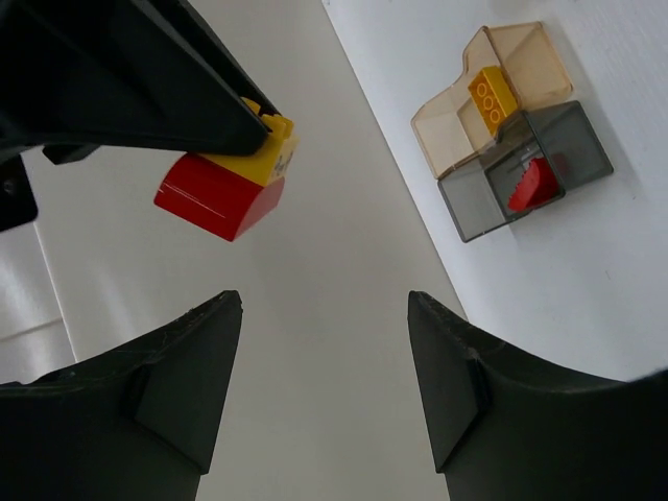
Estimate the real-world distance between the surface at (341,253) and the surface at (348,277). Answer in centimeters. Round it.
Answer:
approx. 4 centimeters
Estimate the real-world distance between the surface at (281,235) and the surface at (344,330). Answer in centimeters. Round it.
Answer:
approx. 17 centimeters
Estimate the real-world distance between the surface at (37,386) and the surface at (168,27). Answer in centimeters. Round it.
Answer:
approx. 11 centimeters
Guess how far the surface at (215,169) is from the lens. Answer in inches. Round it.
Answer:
approx. 6 inches
